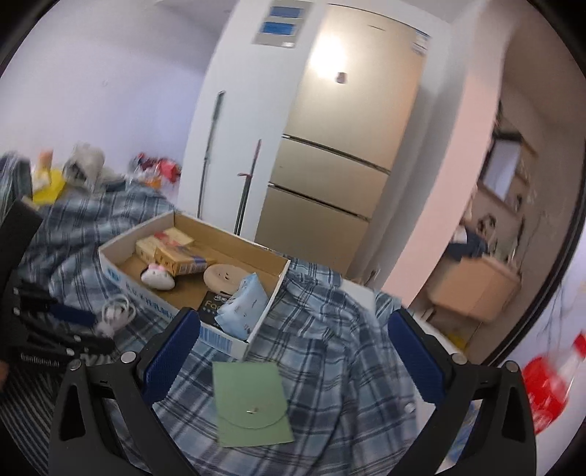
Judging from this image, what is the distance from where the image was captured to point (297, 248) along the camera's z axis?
1156mm

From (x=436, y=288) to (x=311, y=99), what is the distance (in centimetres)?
126.3

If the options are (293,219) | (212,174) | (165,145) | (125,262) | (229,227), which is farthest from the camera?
(165,145)

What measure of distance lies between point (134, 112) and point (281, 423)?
10.427 ft

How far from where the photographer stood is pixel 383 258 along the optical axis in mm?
1384

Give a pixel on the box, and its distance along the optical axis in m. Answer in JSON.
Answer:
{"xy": [121, 278], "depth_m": 0.221}

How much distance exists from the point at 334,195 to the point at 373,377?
2.938 ft

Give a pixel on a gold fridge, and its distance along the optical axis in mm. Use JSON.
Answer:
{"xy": [341, 165], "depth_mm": 954}

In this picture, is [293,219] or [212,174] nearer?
[293,219]

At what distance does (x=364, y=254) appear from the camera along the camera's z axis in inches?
64.57

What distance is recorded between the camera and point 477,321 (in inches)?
55.80

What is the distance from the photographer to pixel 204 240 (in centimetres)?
38.2

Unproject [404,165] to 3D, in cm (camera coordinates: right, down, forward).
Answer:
(76.5, -53.9, 133.8)

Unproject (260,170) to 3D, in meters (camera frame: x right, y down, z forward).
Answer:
(-0.232, -0.536, 1.560)

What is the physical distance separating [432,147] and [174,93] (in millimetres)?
3190

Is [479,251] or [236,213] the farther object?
[236,213]

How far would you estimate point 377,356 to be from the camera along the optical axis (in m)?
0.227

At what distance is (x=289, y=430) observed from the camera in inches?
6.29

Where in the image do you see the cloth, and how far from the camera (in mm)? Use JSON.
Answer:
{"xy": [251, 399], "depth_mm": 179}

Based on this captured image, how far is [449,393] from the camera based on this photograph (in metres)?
0.045
